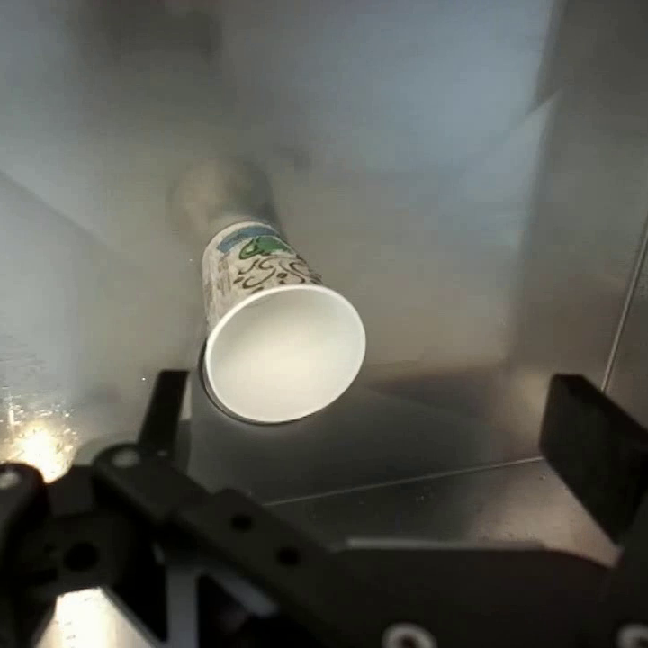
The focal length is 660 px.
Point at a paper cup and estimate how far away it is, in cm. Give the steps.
Position in the image: (283, 358)
Endpoints: (283, 239), (283, 421)
Span in pixels = 421 - 239 = 182 px
Real span ≈ 10.7 cm
Depth = focal length × real span / span in pixels = 660 × 10.7 / 182 = 38.8 cm
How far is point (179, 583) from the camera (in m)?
0.096
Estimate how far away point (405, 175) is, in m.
0.436
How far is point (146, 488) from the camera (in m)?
0.107
